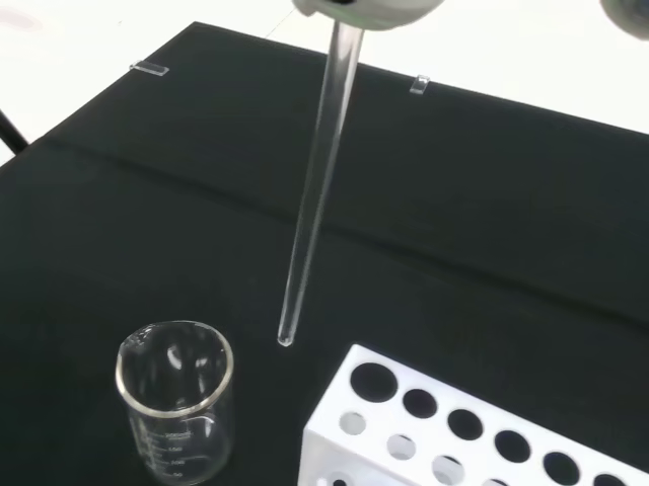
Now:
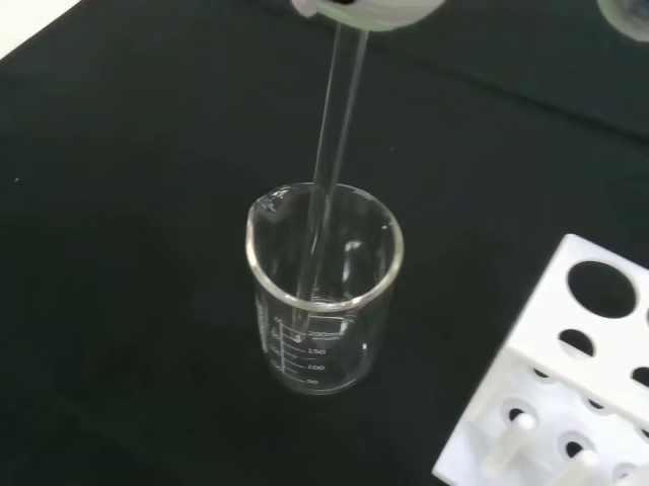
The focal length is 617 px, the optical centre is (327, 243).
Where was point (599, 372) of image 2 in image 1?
[366, 441]
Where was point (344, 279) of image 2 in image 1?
[200, 388]
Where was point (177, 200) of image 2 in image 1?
[72, 338]
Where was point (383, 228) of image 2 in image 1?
[220, 351]
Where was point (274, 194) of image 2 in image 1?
[141, 332]
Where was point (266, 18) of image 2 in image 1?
[149, 180]
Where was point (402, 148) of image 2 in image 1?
[257, 280]
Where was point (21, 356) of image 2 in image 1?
out of view
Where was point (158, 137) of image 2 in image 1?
[56, 285]
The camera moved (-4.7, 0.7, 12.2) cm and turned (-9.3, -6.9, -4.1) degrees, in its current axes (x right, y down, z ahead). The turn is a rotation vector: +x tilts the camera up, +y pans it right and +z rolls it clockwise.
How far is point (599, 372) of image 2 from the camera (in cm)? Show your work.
Match in image 1: (366, 441)
Lens distortion: small
With the camera's turn undone = (366, 441) rotated by (9.3, 6.9, 4.1) degrees = (428, 342)
Parallax in x = 428 - 599 = -171 px
Pixels from centre = 428 - 327 = 101 px
Depth = (focal length * move right - pixels from centre * move ahead) / parallax = (617 * (-4.7) - 101 * 12.2) / (-171) = (-2899.9 - 1232.2) / (-171) = -4132.1 / (-171) = 24.2 cm
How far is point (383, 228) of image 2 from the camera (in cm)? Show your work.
Match in image 1: (220, 351)
Lens distortion: small
With the camera's turn undone = (220, 351) rotated by (9.3, 6.9, 4.1) degrees = (293, 244)
Parallax in x = 293 - 383 = -90 px
Pixels from centre = 293 - 327 = -34 px
Depth = (focal length * move right - pixels from centre * move ahead) / parallax = (617 * (-4.7) - (-34) * 12.2) / (-90) = (-2899.9 - (-414.8)) / (-90) = -2485.1 / (-90) = 27.6 cm
